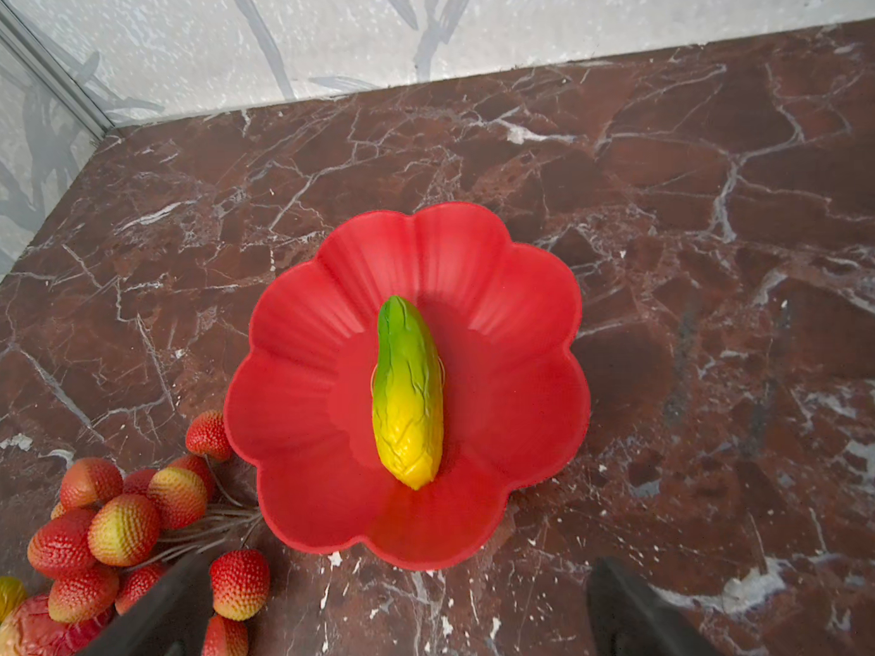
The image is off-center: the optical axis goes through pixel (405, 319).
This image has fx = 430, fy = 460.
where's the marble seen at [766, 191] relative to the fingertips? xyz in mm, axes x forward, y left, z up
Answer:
(228, -282, 148)
